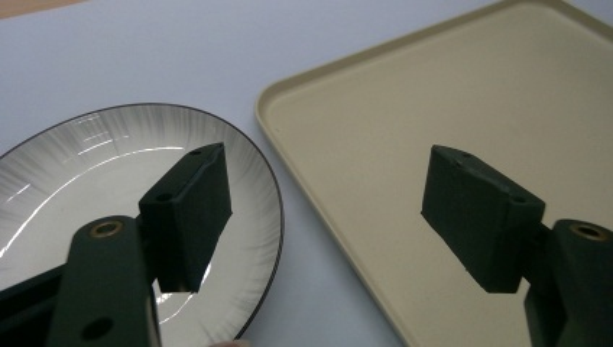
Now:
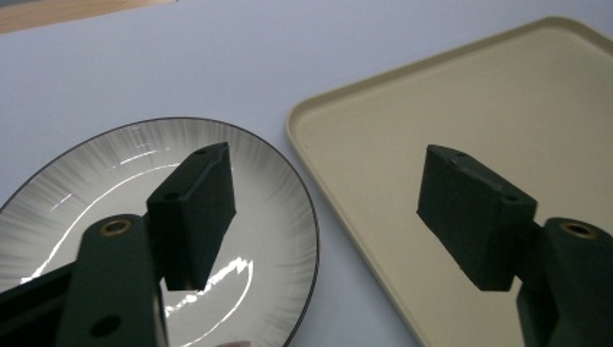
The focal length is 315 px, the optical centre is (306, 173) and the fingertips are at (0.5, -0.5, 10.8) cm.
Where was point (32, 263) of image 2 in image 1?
out of view
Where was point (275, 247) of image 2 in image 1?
[242, 230]
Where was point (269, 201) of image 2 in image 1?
[237, 184]
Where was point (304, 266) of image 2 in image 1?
[268, 248]
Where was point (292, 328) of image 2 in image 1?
[254, 308]
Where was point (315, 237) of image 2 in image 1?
[280, 218]
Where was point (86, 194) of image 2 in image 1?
[46, 184]
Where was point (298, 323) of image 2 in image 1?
[260, 302]
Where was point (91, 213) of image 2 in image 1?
[53, 203]
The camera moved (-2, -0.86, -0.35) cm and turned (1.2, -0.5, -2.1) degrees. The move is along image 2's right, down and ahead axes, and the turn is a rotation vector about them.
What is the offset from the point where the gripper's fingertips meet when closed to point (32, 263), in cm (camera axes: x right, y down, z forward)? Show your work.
Match in image 1: out of view, so can't triangulate
Depth ~ 18.0 cm
Right of the camera ~ -15.9 cm
Down from the camera ~ 5.2 cm
From the fingertips = (right, down, depth) - fingertips = (-15.9, 5.2, 18.0) - (0.5, -0.5, 10.8) = (-16.4, 5.7, 7.2) cm
Is that point where the fingertips would close? no
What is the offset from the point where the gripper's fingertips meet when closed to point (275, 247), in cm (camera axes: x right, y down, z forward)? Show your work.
Match in image 1: (242, 230)
Lens distortion: small
Corrected for the turn = (242, 230) rotated by (-1.2, 0.5, 2.1) degrees = (242, 234)
Parallax in x = 242 - 275 = -33 px
Pixels from centre = 242 - 306 = -64 px
Depth = (focal length * move right - pixels from centre * move ahead) / parallax = (315 * (-2) - (-64) * (-0.35)) / (-33) = (-630 - 22.4) / (-33) = -652.4 / (-33) = 19.8 cm
Right of the camera = (x - centre x) * depth / focal length = (275 - 306) * 19.8 / 315 = -1.9 cm
Down from the camera = (y - centre y) * depth / focal length = (247 - 173) * 19.8 / 315 = 4.7 cm
From the fingertips = (right, down, depth) - fingertips = (-1.9, 4.7, 19.8) - (0.5, -0.5, 10.8) = (-2.4, 5.2, 9.0) cm
Is that point where the fingertips would close? no
